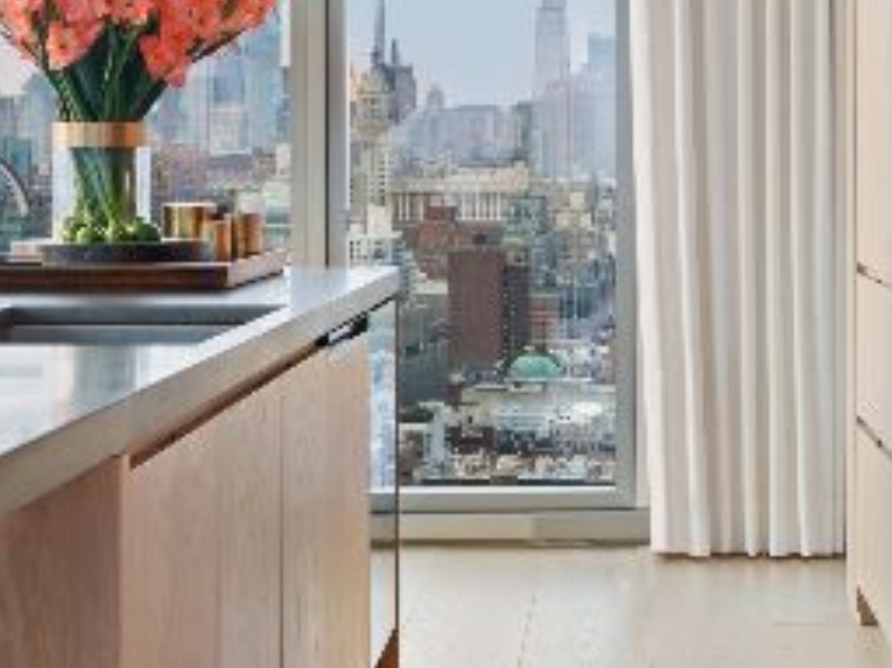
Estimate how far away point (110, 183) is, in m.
3.328
